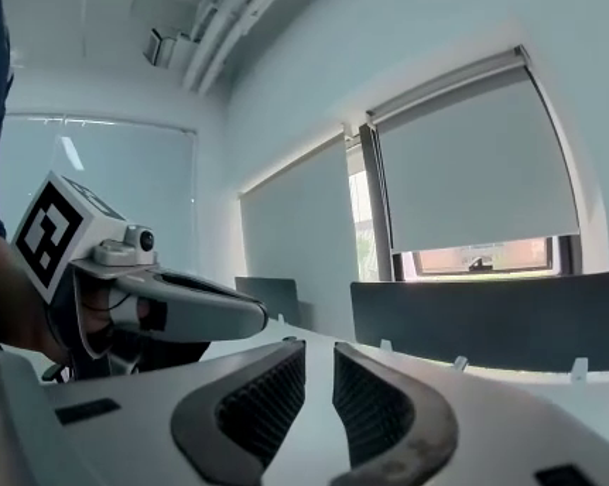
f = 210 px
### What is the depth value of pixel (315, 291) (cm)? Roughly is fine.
Approximately 116 cm.

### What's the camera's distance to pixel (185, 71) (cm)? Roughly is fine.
Approximately 164 cm.

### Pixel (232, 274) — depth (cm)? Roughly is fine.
Approximately 184 cm.

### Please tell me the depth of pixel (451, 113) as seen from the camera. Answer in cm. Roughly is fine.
Approximately 64 cm.

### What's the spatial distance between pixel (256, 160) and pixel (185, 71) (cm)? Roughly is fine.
Approximately 143 cm.

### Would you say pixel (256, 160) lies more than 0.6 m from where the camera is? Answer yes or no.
Yes.

